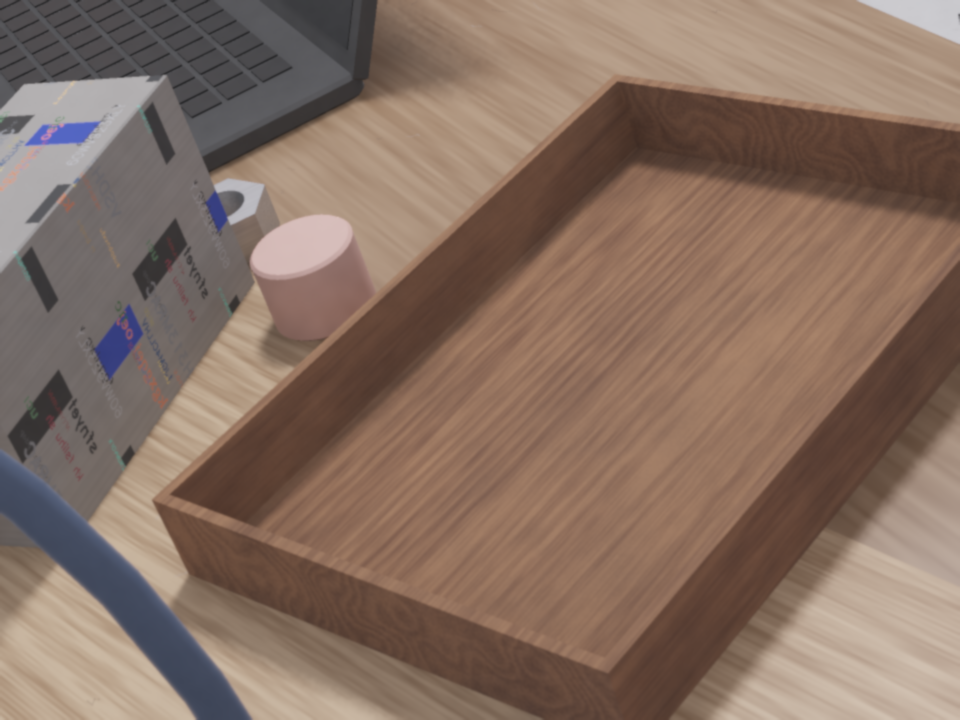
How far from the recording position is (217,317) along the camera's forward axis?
0.839m

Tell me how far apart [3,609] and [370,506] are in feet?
0.453

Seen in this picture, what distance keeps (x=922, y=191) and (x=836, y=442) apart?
0.162 m

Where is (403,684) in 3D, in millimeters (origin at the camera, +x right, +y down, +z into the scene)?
(-24, 101, 648)

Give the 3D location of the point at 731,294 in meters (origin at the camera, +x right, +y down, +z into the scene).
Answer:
(0.092, -0.024, 0.757)

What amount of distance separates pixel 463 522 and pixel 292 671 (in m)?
0.077

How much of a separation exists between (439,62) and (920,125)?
0.960 feet

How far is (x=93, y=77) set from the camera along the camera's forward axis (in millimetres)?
1040

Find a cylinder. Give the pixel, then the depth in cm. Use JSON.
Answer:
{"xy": [311, 276], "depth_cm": 79.8}

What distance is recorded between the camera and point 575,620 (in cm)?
64.5

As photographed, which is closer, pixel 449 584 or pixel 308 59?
pixel 449 584

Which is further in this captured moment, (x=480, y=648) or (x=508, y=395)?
(x=508, y=395)

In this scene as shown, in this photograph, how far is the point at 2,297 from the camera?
28.32 inches

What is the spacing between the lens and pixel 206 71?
39.75 inches

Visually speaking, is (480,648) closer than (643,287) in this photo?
Yes

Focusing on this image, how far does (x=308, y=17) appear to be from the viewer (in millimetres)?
1003

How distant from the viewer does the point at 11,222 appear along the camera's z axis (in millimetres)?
744

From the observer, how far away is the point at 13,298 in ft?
2.377
